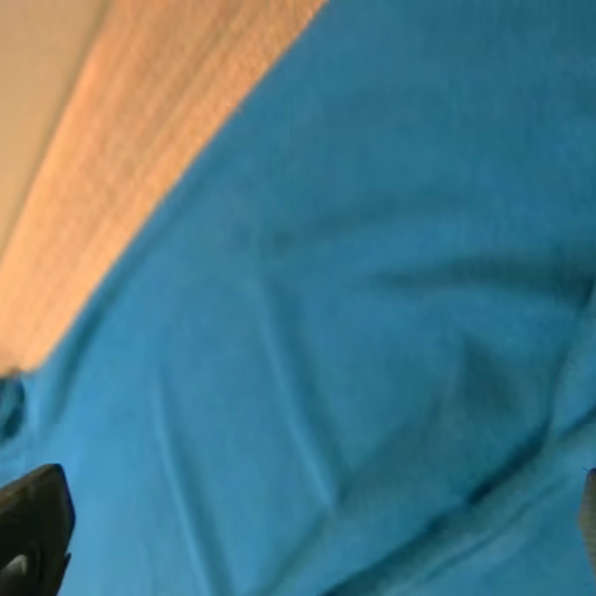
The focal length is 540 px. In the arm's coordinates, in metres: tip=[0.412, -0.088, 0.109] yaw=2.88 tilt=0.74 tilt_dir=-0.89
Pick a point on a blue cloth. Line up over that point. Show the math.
Blue cloth: at (492, 275)
Where the gripper would land: (539, 390)
Offset right in the image: about -0.017 m
Offset up in the image: about 0.041 m
Image right, in the arm's axes = (cos(yaw), sin(yaw)) = (cos(2.88), sin(2.88)) = (-0.966, 0.259)
Image up, in the arm's axes = (-sin(yaw), cos(yaw)) = (-0.259, -0.966)
Move = offset right * image right + offset up * image up = -0.017 * (-0.966, 0.259) + 0.041 * (-0.259, -0.966) = (0.006, -0.044) m
New position = tip + move = (0.412, -0.088) + (0.006, -0.044) = (0.418, -0.132) m
Length of the move = sqrt(0.006^2 + (-0.044)^2) = 0.044 m
Lined up before the move (within 0.02 m)? 0.044 >= 0.02, so no
